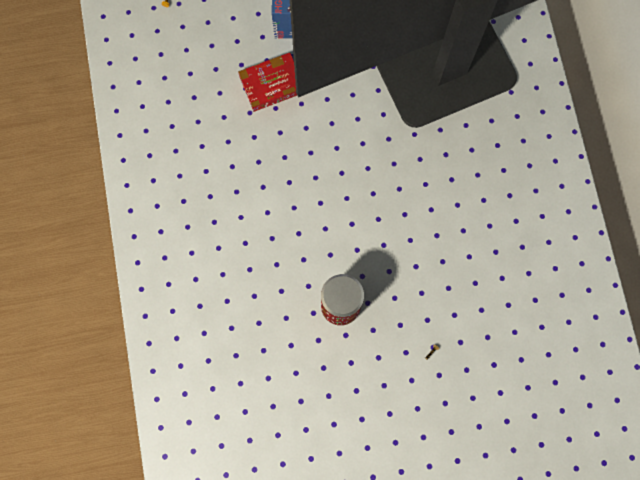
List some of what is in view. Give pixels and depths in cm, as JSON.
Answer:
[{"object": "can", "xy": [341, 299], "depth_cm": 126.1}, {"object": "monitor", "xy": [397, 31], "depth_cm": 122.9}]

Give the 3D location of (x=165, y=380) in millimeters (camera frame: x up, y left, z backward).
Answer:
(-229, 252, -1355)

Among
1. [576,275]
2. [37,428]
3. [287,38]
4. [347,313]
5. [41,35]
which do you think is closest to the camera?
[347,313]

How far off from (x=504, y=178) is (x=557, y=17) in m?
0.480

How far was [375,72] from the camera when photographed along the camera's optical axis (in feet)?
4.830

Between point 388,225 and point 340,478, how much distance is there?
42.3cm

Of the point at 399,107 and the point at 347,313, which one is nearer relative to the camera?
the point at 347,313

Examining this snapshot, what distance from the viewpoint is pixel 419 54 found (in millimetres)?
1469

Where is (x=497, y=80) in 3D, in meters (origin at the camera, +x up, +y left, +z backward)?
(0.280, -0.312, -1.458)

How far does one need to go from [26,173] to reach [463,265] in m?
1.203

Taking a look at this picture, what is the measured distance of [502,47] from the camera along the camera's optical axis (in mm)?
1472

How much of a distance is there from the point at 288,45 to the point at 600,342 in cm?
74.1

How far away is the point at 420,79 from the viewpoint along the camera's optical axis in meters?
1.459

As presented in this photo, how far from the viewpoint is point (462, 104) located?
1.448 m

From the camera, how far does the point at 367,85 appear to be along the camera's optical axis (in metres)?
1.467

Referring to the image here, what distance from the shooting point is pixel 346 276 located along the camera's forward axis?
126.9 centimetres

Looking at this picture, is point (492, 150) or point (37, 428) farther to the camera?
point (37, 428)

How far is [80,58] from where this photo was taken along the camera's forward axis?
2.139 meters
